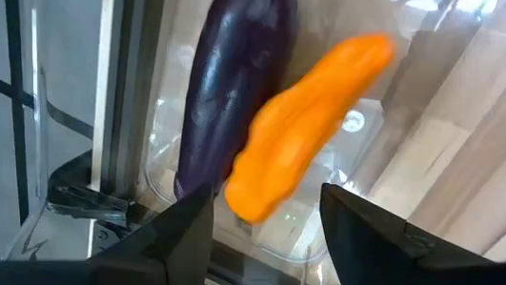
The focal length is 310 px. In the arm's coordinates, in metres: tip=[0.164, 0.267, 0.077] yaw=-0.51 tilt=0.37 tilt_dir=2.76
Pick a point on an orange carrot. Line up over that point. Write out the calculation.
Orange carrot: pixel (308, 111)
Going straight down, the gripper lands at: (293, 150)
Error right in the picture ≈ 0.005 m
Error up in the picture ≈ 0.019 m
Picture right, in the arm's axes = (cos(yaw), sin(yaw)) = (cos(-0.51), sin(-0.51)) = (0.873, -0.488)
Picture up, in the arm's axes = (-sin(yaw), cos(yaw)) = (0.488, 0.873)
Move = error right × picture right + error up × picture up = 0.005 × (0.873, -0.488) + 0.019 × (0.488, 0.873) = (0.014, 0.014) m
Target = tip + move = (0.164, 0.267) + (0.014, 0.014) = (0.178, 0.281) m
Distance to move = √(0.014² + 0.014²) = 0.01980 m
Lined up before moving (within 0.02 m)? 0.01980 < 0.02, so yes
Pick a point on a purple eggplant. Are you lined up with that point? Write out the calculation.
Purple eggplant: pixel (232, 81)
Going straight down, the gripper lands at: (293, 150)
Error right in the picture ≈ -0.030 m
Error up in the picture ≈ 0.030 m
Picture right, in the arm's axes = (cos(yaw), sin(yaw)) = (cos(-0.51), sin(-0.51)) = (0.873, -0.488)
Picture up, in the arm's axes = (-sin(yaw), cos(yaw)) = (0.488, 0.873)
Move = error right × picture right + error up × picture up = -0.030 × (0.873, -0.488) + 0.030 × (0.488, 0.873) = (-0.012, 0.041) m
Target = tip + move = (0.164, 0.267) + (-0.012, 0.041) = (0.152, 0.308) m
Distance to move = √((-0.012)² + 0.041²) = 0.043 m
Lined up (within 0.02 m)? 0.043 ≥ 0.02, so no
